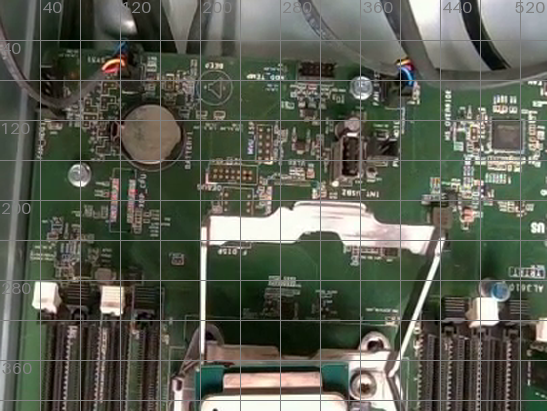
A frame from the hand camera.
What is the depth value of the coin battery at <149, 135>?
About 17.5cm.
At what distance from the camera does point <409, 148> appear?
About 18.9cm.
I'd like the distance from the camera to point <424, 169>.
Its depth is about 18.8cm.
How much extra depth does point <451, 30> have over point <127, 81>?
Roughly 3.7cm.
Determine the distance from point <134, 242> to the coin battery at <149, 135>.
Roughly 3.6cm.
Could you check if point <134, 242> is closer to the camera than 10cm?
no
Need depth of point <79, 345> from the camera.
About 16.8cm from the camera.
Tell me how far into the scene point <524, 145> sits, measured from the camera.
Its depth is about 19.2cm.
